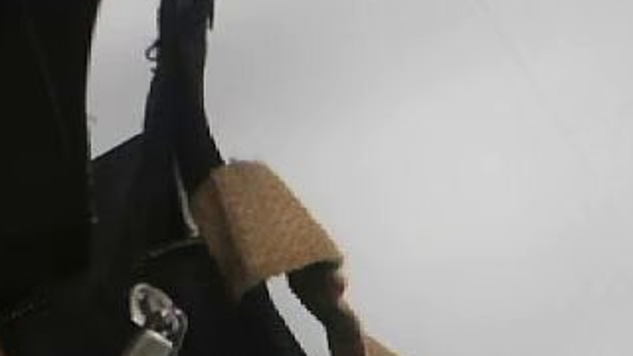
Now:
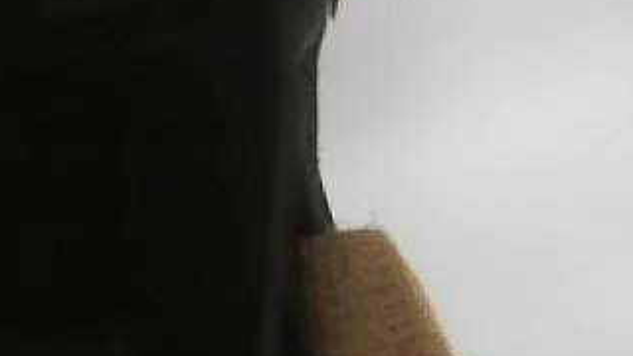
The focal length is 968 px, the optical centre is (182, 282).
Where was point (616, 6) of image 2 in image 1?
[504, 50]
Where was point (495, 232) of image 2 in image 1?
[424, 254]
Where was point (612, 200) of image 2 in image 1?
[525, 214]
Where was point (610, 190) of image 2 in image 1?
[522, 206]
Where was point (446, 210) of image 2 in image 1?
[377, 240]
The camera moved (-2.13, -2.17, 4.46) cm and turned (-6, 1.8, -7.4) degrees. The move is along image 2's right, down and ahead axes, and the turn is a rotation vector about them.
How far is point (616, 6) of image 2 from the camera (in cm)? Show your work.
Match in image 1: (504, 50)
Lens distortion: small
With the camera's turn undone = (504, 50) rotated by (6, -1.8, 7.4) degrees = (514, -14)
Disparity in x = 514 - 616 = -102 px
Pixels from centre = 514 - 182 = 332 px
Depth = (focal length · move right - pixels from centre · move ahead) / disparity = (968 · (-2.13) - 332 · 4.46) / (-102) = (-2061.84 - 1480.72) / (-102) = -3542.56 / (-102) = 34.7 cm
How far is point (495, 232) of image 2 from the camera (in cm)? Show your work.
Match in image 1: (424, 254)
Lens distortion: small
With the camera's turn undone = (424, 254) rotated by (6, -1.8, 7.4) degrees = (402, 182)
Disparity in x = 402 - 495 = -93 px
Pixels from centre = 402 - 182 = 220 px
Depth = (focal length · move right - pixels from centre · move ahead) / disparity = (968 · (-2.13) - 220 · 4.46) / (-93) = (-2061.84 - 981.2) / (-93) = -3043.04 / (-93) = 32.7 cm
